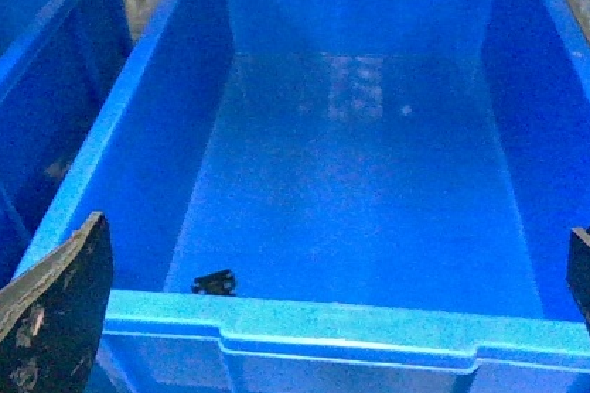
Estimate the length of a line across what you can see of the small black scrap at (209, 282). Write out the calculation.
Actual size ≈ 3.6 cm
Endpoints: (193, 282), (235, 282)
Size in the image = 235 - 193 = 42 px
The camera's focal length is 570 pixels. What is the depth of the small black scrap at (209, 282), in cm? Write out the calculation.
Depth = focal length × actual size / size in the image = 570 × 3.6 / 42 = 48.9 cm
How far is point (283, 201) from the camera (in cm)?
55.9
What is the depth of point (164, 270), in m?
0.486
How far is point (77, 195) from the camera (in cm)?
35.2
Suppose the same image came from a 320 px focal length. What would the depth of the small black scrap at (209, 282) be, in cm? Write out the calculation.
Depth = focal length × actual size / size in the image = 320 × 3.6 / 42 = 27.4 cm
